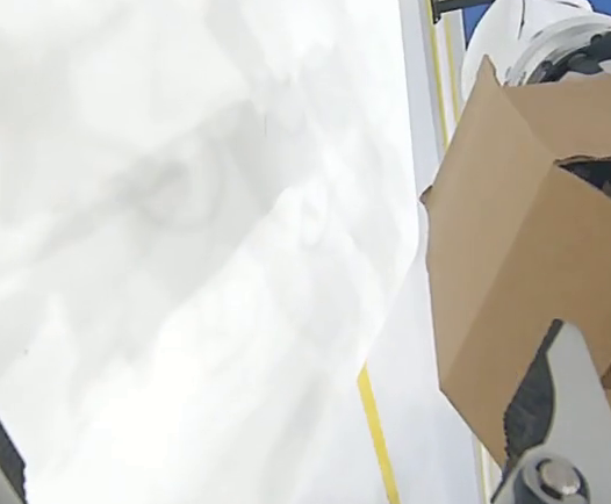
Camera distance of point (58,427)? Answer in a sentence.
The image puts point (58,427) at a depth of 0.233 m.
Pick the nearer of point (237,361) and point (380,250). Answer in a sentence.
Checking point (237,361) against point (380,250), the one with less depth is point (237,361).
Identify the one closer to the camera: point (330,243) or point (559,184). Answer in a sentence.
Between point (330,243) and point (559,184), the one closer to the camera is point (559,184).
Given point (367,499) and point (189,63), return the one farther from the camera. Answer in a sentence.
Of point (367,499) and point (189,63), the more distant from the viewpoint is point (367,499).
